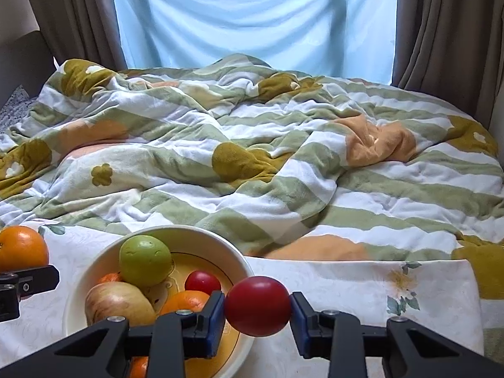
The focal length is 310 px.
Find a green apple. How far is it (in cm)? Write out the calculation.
Pixel: (145, 259)
Edge pixels: (145, 235), (145, 287)
Apparent size = 287 - 235 = 52 px
Physical size: about 5.2 cm
Depth = focal length * physical size / apparent size = 310 * 5.2 / 52 = 31.0 cm
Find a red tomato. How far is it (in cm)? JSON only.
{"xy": [258, 302], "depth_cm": 12.6}
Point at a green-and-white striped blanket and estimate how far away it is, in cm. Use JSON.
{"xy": [263, 157], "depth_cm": 73.6}
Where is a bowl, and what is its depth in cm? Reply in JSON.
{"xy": [219, 257], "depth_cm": 31.6}
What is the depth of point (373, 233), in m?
0.541
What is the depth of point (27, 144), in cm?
81.7
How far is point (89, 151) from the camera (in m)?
0.780
